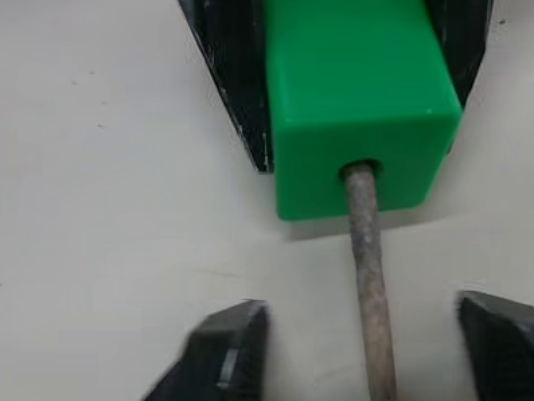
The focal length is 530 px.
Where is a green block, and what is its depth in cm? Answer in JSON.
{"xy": [357, 70], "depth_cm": 8.6}
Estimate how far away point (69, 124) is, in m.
0.117
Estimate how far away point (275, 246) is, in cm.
10.6
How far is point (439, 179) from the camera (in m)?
0.110
